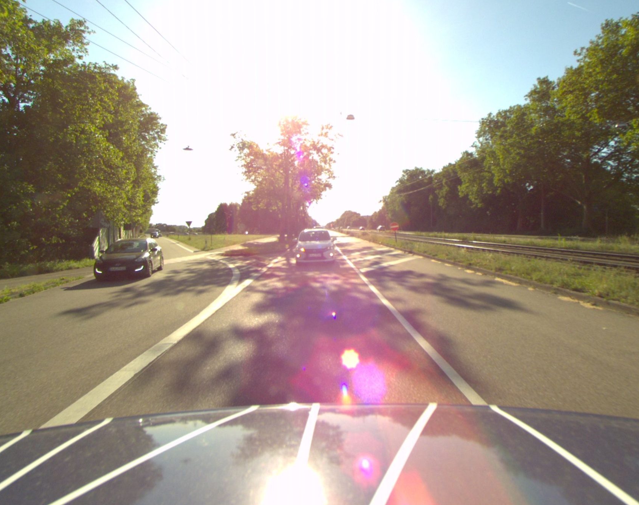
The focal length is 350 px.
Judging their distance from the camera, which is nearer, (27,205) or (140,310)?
(140,310)

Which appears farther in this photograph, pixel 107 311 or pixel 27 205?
pixel 27 205

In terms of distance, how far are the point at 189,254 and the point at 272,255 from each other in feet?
32.8

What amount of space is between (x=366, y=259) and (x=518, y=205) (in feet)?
142

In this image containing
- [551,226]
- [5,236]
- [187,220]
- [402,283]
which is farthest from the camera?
[187,220]

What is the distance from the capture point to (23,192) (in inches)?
639

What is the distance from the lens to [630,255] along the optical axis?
48.9 feet

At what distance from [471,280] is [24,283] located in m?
15.6

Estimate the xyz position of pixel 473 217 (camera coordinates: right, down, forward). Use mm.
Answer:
(27990, -6418, 62775)

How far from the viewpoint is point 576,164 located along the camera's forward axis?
35271mm

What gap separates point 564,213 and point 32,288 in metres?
56.2

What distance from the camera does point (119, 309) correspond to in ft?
26.1

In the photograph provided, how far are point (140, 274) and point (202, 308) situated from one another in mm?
6009

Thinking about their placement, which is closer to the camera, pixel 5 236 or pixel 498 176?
pixel 5 236

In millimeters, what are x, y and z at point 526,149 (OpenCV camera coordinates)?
(20598, -10292, 33924)

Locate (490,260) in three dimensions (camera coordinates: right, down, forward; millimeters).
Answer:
(5488, 236, 11157)

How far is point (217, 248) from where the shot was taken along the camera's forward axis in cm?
3349

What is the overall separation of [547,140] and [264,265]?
32.6 m

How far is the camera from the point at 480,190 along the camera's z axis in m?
55.3

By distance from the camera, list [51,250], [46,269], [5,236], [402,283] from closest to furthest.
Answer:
1. [402,283]
2. [46,269]
3. [5,236]
4. [51,250]

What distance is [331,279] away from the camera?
11.2 m

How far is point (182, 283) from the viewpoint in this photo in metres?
11.6

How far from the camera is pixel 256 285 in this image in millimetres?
10416
